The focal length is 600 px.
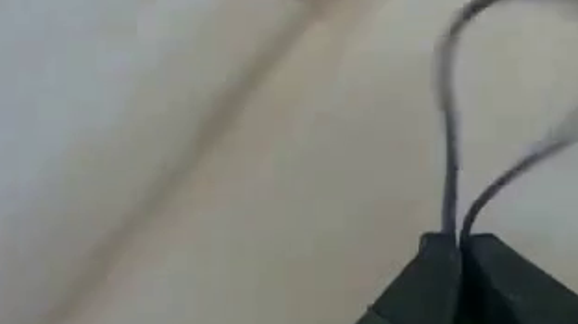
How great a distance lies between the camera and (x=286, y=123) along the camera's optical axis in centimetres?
17.0

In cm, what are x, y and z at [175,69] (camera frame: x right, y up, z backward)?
(-3.1, 2.6, -17.8)

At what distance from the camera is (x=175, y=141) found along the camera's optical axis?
177mm

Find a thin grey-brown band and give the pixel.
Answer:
[534, 95]

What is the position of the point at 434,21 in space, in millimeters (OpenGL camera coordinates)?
(41, 40, -164)

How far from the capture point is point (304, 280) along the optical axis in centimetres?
16.7

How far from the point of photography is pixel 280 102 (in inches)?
6.74

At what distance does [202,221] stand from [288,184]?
26 millimetres

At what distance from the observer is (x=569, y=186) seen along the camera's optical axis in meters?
0.15

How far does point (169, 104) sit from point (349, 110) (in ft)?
0.17

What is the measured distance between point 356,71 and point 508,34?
0.04 meters

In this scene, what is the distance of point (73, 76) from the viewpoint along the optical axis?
0.603 ft

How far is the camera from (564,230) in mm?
153

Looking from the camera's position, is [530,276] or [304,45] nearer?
[530,276]

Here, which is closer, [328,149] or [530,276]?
[530,276]

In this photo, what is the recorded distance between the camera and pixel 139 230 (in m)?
0.18

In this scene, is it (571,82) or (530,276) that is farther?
(571,82)
